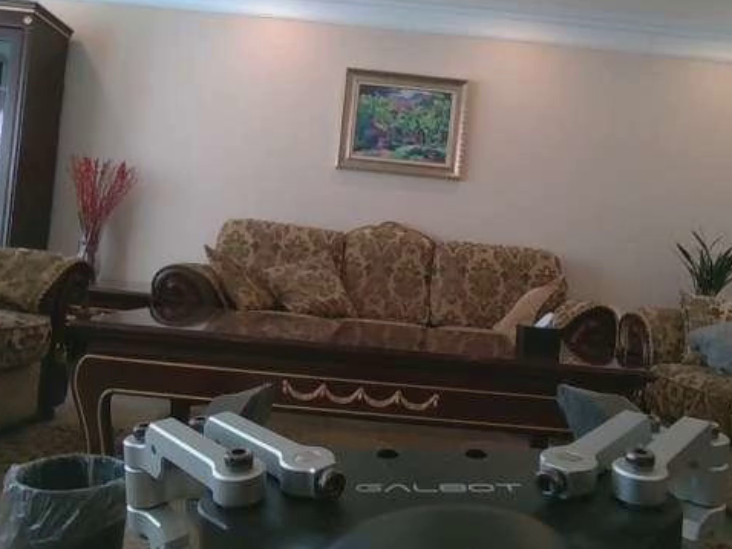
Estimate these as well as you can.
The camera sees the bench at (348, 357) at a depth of 173.8 cm.
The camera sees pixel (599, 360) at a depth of 189.3 cm.
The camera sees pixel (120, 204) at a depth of 387.5 cm.
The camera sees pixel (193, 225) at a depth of 386.6 cm.
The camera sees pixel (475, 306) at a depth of 345.2 cm.
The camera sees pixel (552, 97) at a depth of 382.2 cm.
